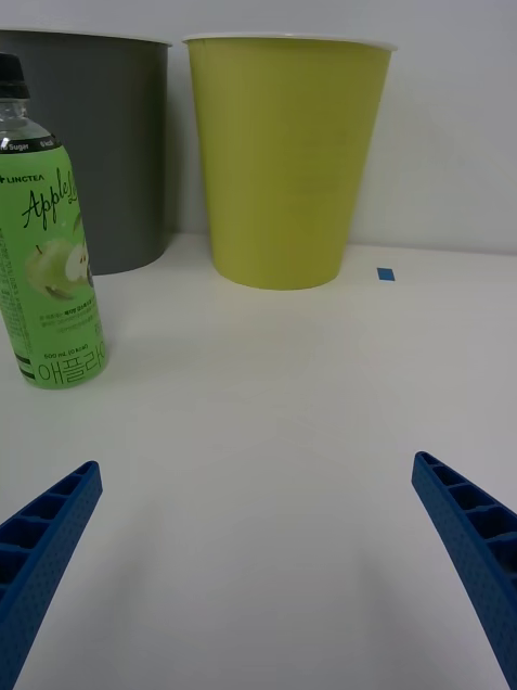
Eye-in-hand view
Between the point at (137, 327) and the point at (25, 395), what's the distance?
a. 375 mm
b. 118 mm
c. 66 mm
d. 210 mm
b

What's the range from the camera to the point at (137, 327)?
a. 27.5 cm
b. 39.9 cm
b

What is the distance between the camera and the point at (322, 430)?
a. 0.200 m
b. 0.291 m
b

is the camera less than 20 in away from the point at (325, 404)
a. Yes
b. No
a

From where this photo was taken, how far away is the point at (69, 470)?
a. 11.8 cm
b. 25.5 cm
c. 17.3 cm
b

